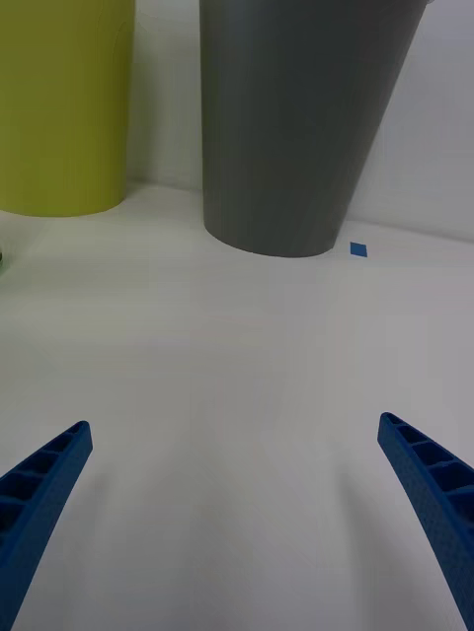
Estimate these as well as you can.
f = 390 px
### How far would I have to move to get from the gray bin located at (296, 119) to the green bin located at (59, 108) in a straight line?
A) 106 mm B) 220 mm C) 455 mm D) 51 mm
B

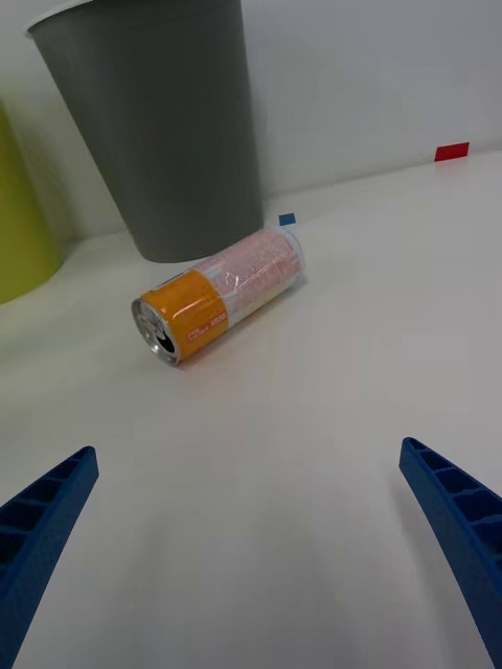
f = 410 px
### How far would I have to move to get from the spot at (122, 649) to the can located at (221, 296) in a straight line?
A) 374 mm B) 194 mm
B

